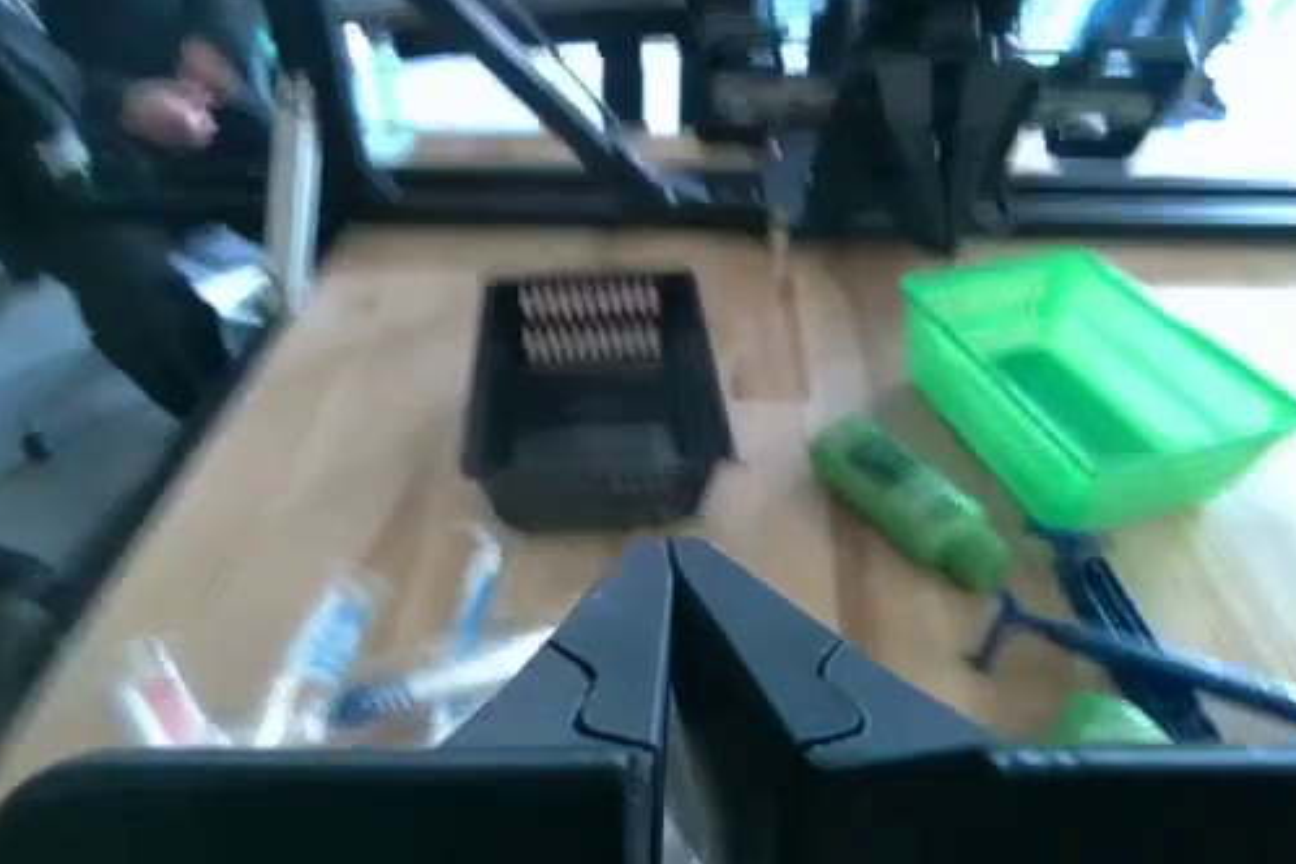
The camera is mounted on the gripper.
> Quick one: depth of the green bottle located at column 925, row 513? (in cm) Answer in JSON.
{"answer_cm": 35.2}
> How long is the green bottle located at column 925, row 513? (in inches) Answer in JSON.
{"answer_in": 3.9}
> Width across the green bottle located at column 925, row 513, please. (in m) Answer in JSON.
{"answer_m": 0.036}
